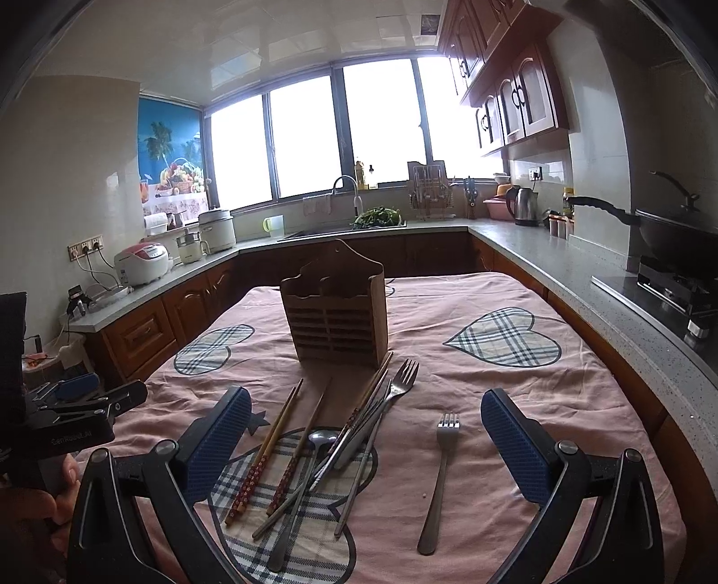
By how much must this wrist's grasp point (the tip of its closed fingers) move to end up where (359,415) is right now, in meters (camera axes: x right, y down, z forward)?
(-0.007, 0.093, 0.189)

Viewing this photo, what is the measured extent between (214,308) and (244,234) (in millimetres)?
1028

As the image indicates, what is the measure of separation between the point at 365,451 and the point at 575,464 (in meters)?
0.243

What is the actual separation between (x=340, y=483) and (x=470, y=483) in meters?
0.124

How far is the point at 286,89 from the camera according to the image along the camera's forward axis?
182.1 cm

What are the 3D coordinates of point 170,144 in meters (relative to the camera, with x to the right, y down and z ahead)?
(-1.621, -1.363, 1.575)

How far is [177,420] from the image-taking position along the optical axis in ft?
1.015

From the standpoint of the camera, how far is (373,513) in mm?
196

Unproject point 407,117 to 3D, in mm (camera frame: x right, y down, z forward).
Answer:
(342, -1546, 1833)

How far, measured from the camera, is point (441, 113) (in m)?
1.779

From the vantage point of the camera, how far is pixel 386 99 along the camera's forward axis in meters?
1.792

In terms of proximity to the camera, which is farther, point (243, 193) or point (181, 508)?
point (243, 193)

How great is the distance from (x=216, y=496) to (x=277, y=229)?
1.937m

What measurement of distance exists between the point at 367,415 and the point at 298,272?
1438 mm

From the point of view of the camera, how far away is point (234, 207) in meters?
2.307

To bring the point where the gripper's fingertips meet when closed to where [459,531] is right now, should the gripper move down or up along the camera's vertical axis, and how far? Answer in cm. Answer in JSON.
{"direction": "down", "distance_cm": 14.8}

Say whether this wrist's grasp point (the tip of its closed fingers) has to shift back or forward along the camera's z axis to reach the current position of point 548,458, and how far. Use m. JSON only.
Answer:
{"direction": "back", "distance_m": 0.071}

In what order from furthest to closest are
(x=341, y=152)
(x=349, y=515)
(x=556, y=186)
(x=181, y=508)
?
(x=341, y=152), (x=556, y=186), (x=349, y=515), (x=181, y=508)

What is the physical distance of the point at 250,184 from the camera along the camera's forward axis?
7.234ft

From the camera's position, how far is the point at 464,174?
6.322 feet

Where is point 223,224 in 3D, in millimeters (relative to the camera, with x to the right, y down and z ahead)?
(-988, -582, 1688)

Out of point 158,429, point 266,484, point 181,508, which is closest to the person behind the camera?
point 181,508

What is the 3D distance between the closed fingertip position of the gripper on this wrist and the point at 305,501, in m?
0.177

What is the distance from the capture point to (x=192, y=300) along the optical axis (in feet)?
4.090

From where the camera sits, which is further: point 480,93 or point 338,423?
point 480,93

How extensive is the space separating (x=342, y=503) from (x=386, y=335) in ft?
0.912

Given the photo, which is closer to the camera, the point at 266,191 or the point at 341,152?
the point at 341,152
